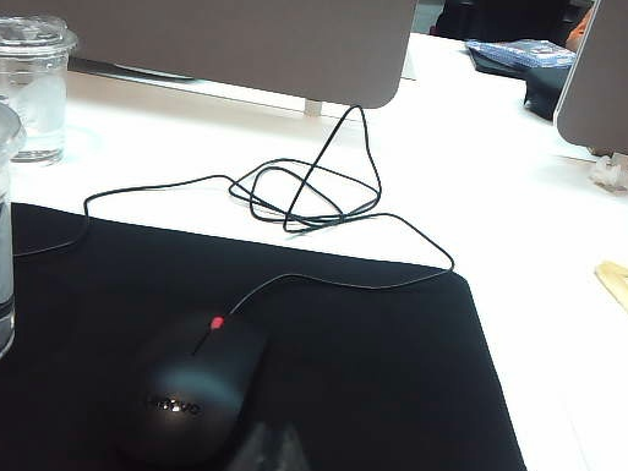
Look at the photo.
How far into the scene is the black mouse, counting from the camera in m? A rough figure will do. Answer in a sentence. If something is missing from the image, reply "N/A". Answer: Its depth is about 0.26 metres.
